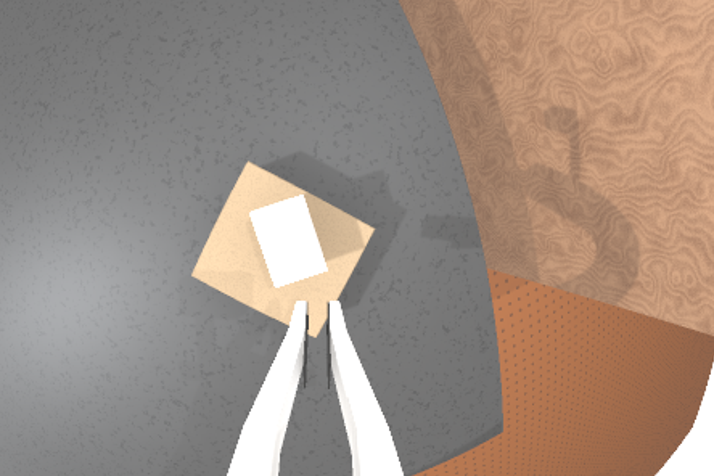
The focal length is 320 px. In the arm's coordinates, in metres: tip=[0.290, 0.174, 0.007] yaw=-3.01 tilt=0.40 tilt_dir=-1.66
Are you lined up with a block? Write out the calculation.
Block: at (288, 240)
Going straight down, the gripper lands at: (308, 282)
Error right in the image ≈ -0.013 m
Error up in the image ≈ 0.030 m
Image right, in the arm's axes = (cos(yaw), sin(yaw)) = (cos(-3.01), sin(-3.01)) = (-0.991, -0.131)
Image up, in the arm's axes = (-sin(yaw), cos(yaw)) = (0.131, -0.991)
Move = error right × image right + error up × image up = -0.013 × (-0.991, -0.131) + 0.030 × (0.131, -0.991) = (0.017, -0.028) m
Goal = tip + move = (0.290, 0.174) + (0.017, -0.028) = (0.307, 0.146) m
Distance to move = √(0.017² + (-0.028)²) = 0.033 m
Lined up (within 0.02 m)? 0.033 ≥ 0.02, so no
